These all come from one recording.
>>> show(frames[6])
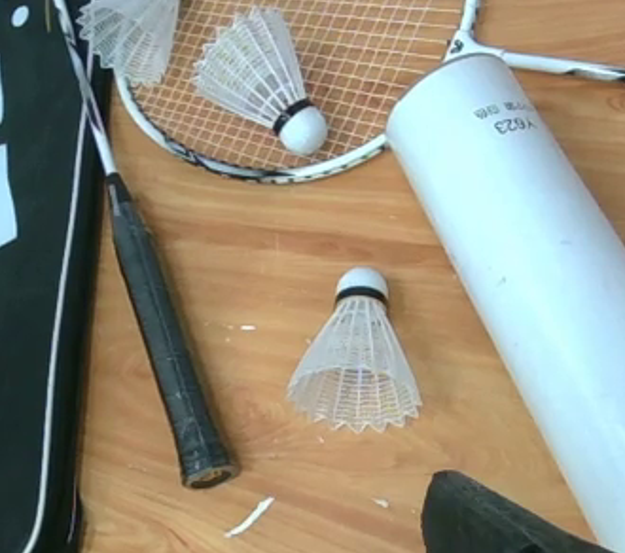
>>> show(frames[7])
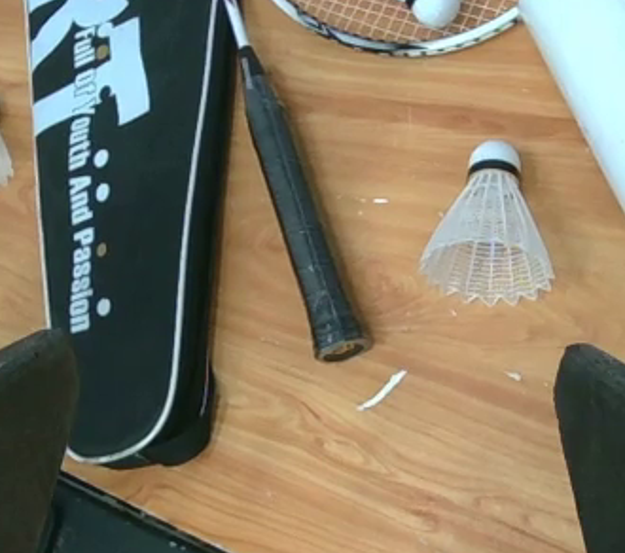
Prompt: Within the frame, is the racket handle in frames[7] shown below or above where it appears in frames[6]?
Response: Above

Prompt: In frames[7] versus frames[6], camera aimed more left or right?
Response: Left

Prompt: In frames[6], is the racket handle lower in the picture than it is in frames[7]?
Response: Yes

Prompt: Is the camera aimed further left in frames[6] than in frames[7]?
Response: No

